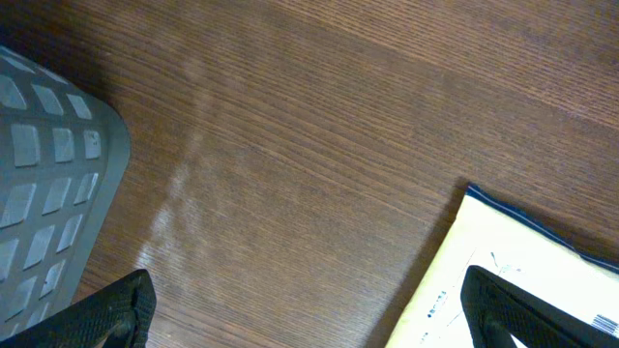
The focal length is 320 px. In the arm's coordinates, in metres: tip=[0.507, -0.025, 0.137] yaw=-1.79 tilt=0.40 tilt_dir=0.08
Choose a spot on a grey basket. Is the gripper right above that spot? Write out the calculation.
Grey basket: pixel (63, 130)
Where the gripper would land: (331, 205)
Gap right in the image ~ -0.148 m
Gap up in the image ~ 0.050 m
Image right, in the arm's axes = (cos(yaw), sin(yaw)) = (cos(-1.79), sin(-1.79)) = (-0.217, -0.976)
Image up, in the arm's axes = (-sin(yaw), cos(yaw)) = (0.976, -0.217)
Move = gap right * image right + gap up * image up = -0.148 * (-0.217, -0.976) + 0.050 * (0.976, -0.217) = (0.081, 0.134) m
Target = tip + move = (0.507, -0.025) + (0.081, 0.134) = (0.588, 0.109) m
Length of the move = sqrt(0.081**2 + 0.134**2) = 0.157 m
Lined up (within 0.02 m)? 0.157 >= 0.02, so no
